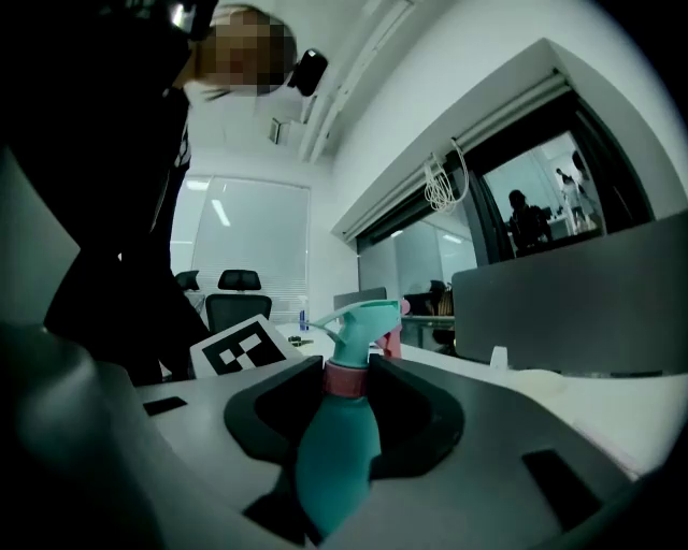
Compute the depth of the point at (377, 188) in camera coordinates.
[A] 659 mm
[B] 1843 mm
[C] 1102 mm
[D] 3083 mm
[C]
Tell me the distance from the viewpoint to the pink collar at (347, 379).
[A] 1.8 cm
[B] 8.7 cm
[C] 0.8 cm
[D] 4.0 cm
[B]
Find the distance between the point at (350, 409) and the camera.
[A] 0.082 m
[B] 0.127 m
[A]
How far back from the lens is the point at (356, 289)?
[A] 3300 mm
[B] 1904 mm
[B]
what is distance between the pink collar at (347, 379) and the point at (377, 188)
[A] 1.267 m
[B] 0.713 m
[A]
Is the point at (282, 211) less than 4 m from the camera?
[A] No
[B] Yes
[B]
